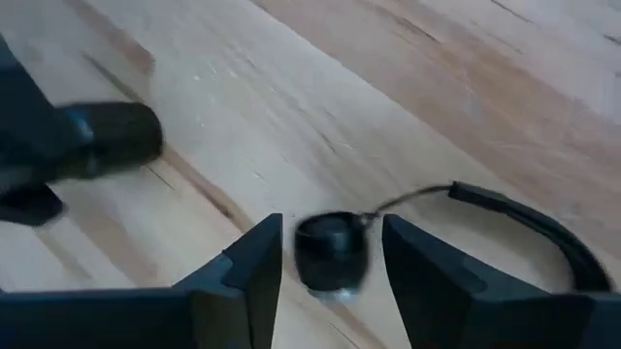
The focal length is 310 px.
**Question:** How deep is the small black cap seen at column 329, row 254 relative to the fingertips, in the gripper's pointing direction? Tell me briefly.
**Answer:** 0.6 centimetres more.

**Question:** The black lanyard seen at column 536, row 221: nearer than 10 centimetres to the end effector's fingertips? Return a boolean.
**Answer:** True

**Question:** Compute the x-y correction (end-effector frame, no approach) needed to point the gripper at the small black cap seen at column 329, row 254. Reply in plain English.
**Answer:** 0.3 centimetres to the left and 1.5 centimetres down to line up with the small black cap seen at column 329, row 254.

